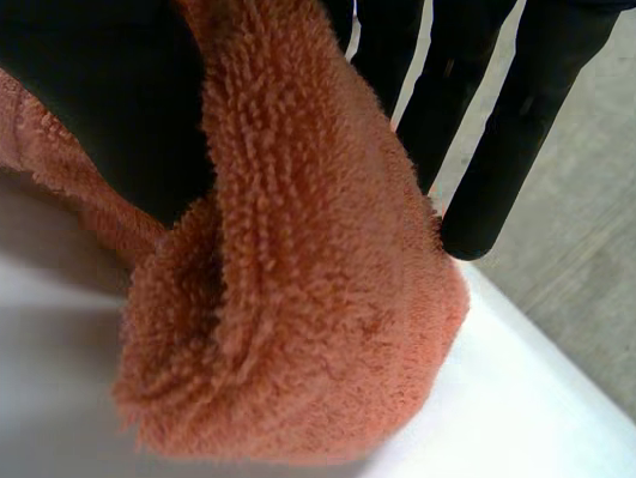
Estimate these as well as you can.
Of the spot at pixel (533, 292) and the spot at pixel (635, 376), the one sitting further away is the spot at pixel (533, 292).
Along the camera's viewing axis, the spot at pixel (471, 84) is 12.7 cm out.
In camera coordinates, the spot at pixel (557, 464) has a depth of 25.3 cm.
